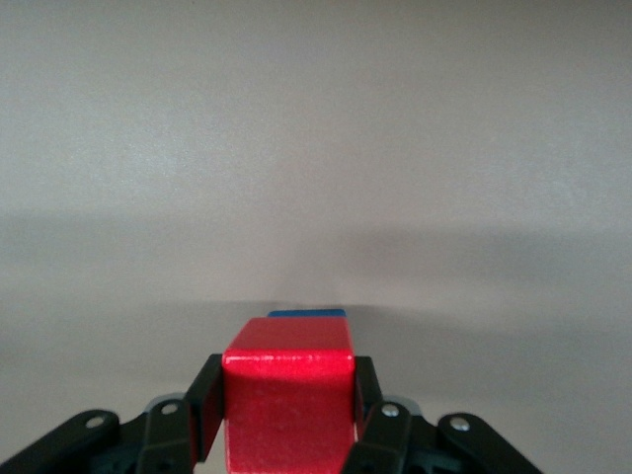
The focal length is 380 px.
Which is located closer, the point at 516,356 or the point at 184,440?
the point at 184,440

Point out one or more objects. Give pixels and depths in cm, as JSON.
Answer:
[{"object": "red block", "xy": [288, 395], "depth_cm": 14.3}]

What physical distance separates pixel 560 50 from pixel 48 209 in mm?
323

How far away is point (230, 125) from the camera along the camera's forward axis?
0.229m

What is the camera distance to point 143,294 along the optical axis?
242 mm

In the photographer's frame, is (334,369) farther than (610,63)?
No

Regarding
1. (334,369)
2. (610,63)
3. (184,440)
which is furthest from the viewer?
(610,63)

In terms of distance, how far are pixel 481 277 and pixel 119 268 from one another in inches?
8.85

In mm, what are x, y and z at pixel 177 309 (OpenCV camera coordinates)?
(-90, 45, 242)

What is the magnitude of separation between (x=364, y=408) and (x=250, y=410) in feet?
0.155

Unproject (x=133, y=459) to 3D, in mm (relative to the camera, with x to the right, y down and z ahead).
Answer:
(-50, 60, 102)

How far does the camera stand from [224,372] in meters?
0.143

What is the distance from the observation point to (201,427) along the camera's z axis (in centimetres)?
12.1

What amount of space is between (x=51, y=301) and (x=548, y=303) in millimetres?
313

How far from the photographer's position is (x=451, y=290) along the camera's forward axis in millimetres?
232

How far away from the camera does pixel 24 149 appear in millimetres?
237

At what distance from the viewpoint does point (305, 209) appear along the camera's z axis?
0.232 meters

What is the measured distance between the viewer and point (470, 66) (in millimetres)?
220
